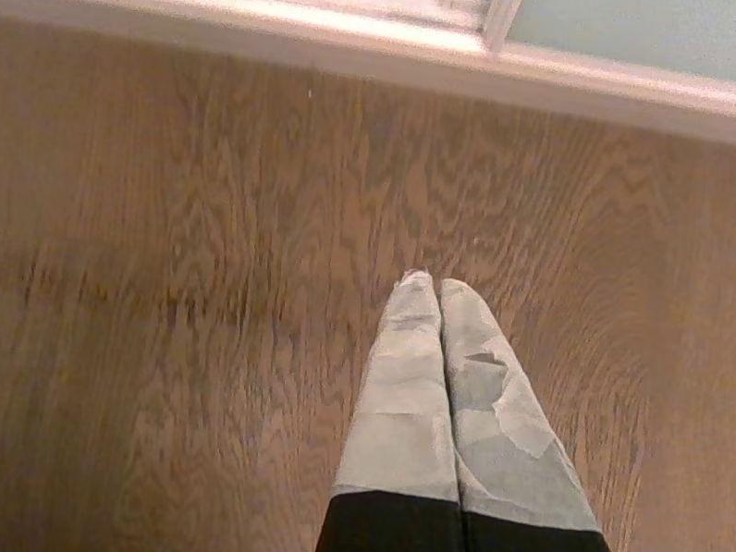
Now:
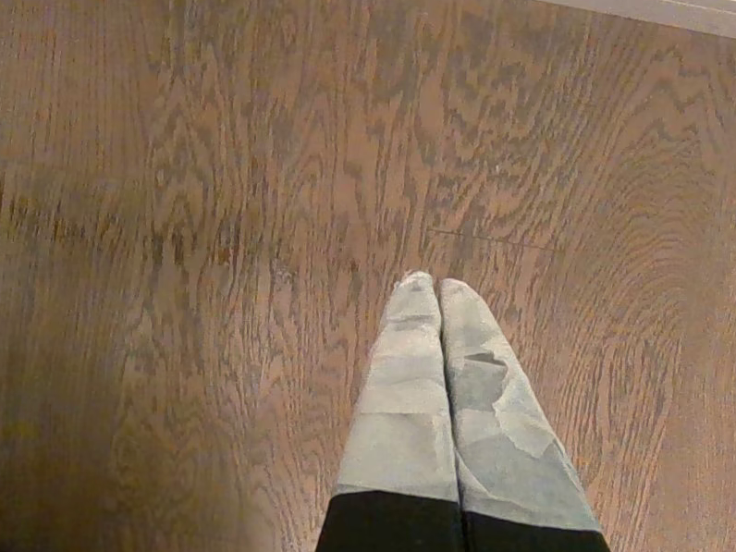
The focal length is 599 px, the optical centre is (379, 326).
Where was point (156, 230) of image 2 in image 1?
[172, 295]
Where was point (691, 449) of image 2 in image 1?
[666, 496]
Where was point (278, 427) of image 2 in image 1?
[278, 477]
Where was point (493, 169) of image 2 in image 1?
[471, 242]
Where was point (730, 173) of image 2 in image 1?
[679, 244]
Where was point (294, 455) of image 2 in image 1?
[292, 504]
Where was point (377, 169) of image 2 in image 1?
[369, 242]
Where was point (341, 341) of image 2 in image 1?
[337, 395]
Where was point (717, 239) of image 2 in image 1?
[672, 301]
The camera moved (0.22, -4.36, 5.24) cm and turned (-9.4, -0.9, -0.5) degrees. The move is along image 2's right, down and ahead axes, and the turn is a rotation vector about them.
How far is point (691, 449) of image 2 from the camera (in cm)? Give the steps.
Same point in image 1: (666, 496)
Lens distortion: small
Corrected for the turn = (666, 496) rotated by (9.4, 0.9, 0.5) degrees = (667, 397)
Disparity in y = 397 - 449 = -52 px
Pixels from centre = 397 - 326 = 71 px
Depth = (focal length * move down - pixels from centre * move ahead) / disparity = (599 * (-4.36) - 71 * 5.24) / (-52) = (-2611.64 - 372.04) / (-52) = -2983.68 / (-52) = 57.4 cm
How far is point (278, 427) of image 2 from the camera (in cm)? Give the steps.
Same point in image 1: (278, 477)
Lens distortion: small
Corrected for the turn = (278, 477) rotated by (9.4, 0.9, 0.5) degrees = (289, 375)
Disparity in y = 375 - 427 = -52 px
Pixels from centre = 375 - 326 = 49 px
Depth = (focal length * move down - pixels from centre * move ahead) / disparity = (599 * (-4.36) - 49 * 5.24) / (-52) = (-2611.64 - 256.76) / (-52) = -2868.4 / (-52) = 55.2 cm
